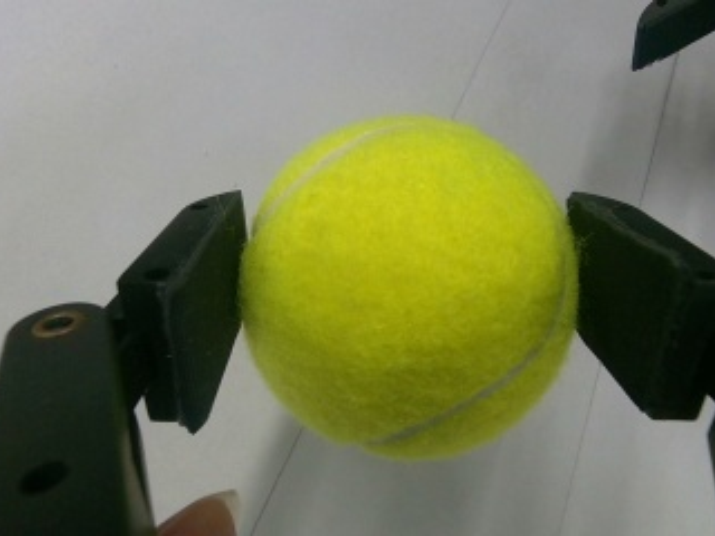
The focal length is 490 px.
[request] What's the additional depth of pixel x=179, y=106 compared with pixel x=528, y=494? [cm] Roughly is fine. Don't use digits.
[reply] four centimetres
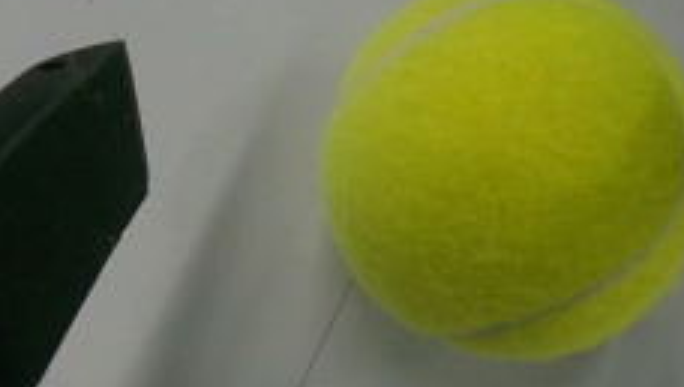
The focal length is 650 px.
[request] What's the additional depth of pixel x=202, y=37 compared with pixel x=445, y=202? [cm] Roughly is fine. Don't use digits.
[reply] six centimetres
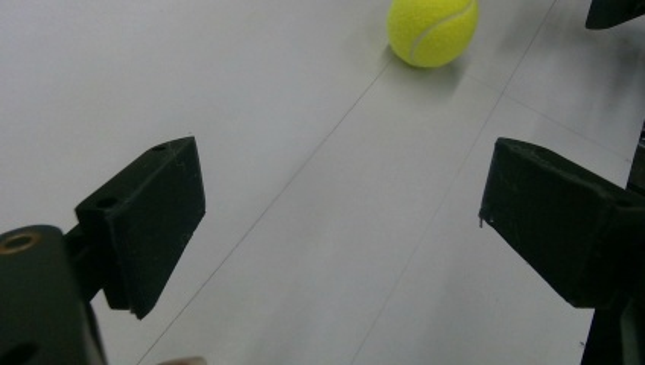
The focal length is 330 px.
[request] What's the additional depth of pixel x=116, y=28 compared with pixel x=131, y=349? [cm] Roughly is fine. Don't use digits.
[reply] ten centimetres
